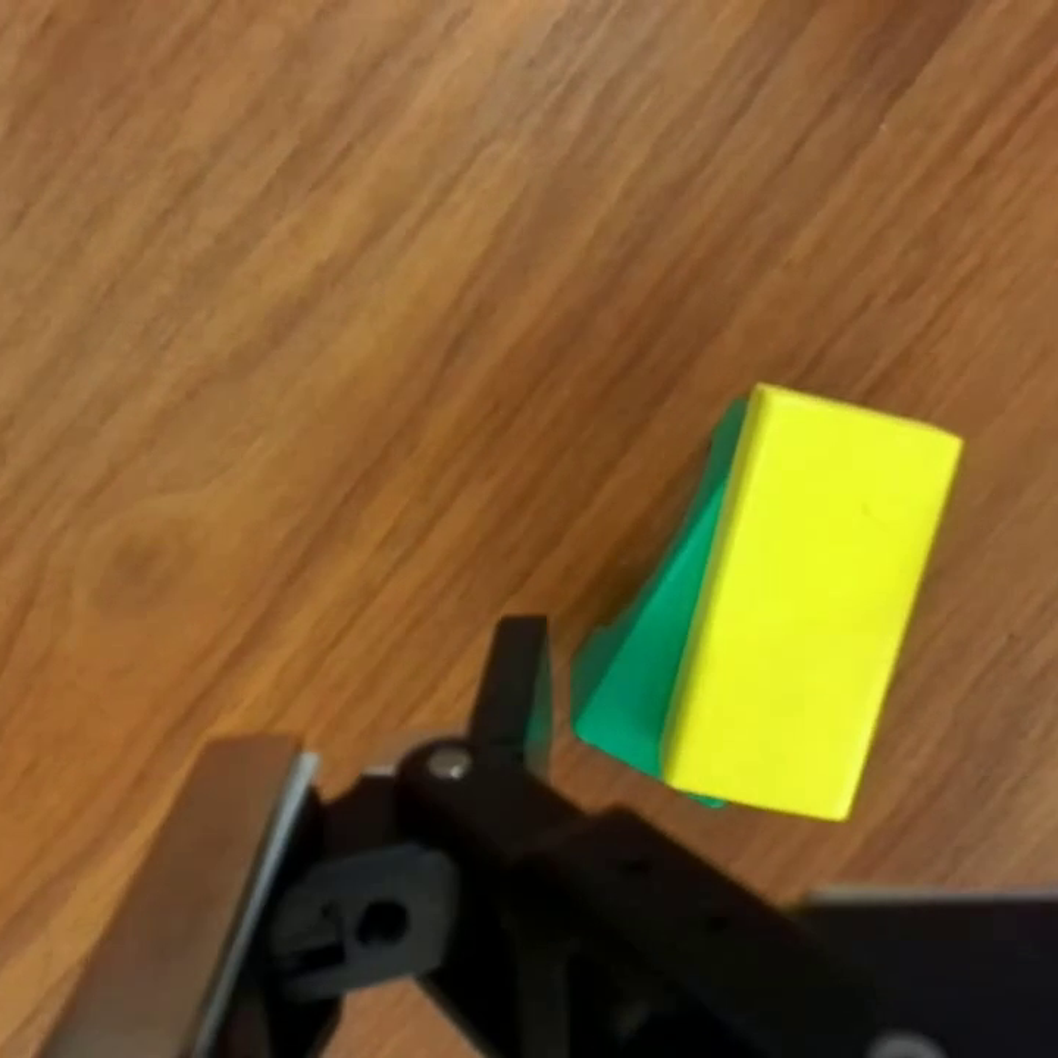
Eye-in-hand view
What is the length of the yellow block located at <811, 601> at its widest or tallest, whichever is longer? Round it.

6 centimetres.

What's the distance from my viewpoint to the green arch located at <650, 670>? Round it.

18 centimetres.

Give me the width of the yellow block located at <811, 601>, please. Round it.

3 centimetres.

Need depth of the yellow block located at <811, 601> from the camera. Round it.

16 centimetres.

